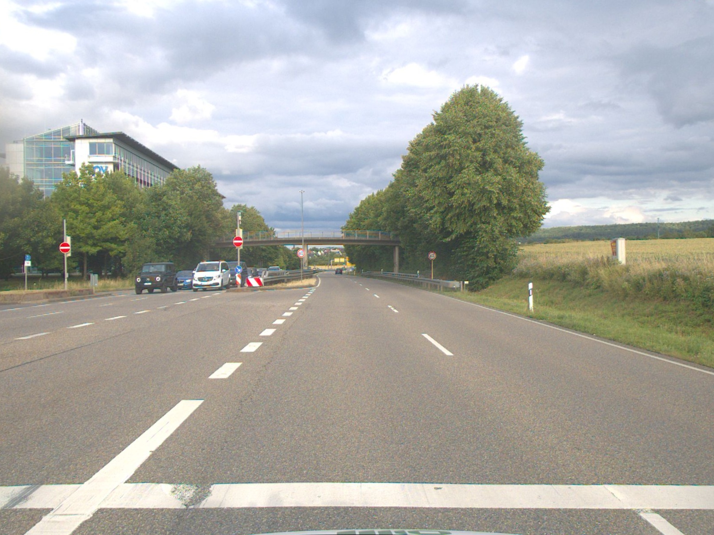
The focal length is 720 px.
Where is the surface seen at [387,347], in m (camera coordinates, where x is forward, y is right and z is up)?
(13.71, 0.58, -1.46)

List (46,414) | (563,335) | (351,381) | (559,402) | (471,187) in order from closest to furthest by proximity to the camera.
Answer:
(46,414) < (559,402) < (351,381) < (563,335) < (471,187)

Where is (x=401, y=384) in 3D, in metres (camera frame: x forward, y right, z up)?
(9.45, 0.59, -1.46)

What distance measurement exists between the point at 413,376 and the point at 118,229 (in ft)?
239

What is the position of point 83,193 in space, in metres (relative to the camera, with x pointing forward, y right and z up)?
(76.31, -29.04, 7.44)

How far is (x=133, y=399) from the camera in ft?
27.4

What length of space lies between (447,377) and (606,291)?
2040cm

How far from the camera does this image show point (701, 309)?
2032 centimetres

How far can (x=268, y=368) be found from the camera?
10.9 m

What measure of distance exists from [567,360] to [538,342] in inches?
117

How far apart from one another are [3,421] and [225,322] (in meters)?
12.8

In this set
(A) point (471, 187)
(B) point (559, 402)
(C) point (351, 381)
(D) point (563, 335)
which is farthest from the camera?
(A) point (471, 187)

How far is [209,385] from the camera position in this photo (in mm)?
9178

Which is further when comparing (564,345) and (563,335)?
(563,335)

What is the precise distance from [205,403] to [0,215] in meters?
55.3

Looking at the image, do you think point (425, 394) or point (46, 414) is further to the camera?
point (425, 394)

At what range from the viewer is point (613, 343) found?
48.4 feet

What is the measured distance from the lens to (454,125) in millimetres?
47847

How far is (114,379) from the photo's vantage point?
9835 millimetres

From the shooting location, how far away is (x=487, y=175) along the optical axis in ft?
149

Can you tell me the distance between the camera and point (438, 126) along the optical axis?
4820 cm

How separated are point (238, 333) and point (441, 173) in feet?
106

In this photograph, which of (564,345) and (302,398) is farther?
(564,345)
